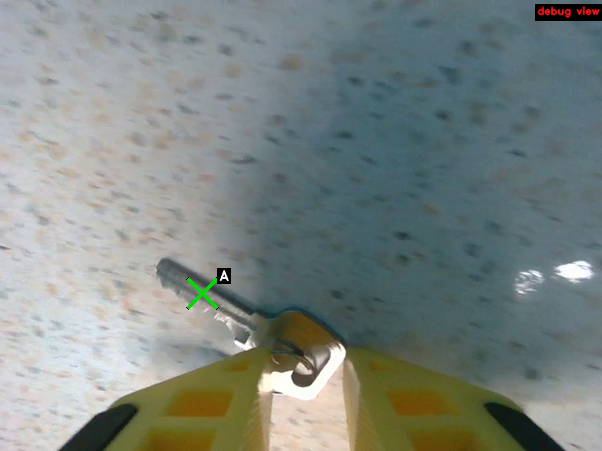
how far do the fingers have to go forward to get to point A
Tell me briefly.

Close to 12 mm.

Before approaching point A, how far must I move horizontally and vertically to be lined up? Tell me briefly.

Translate 28 mm to the left and 14 mm up.

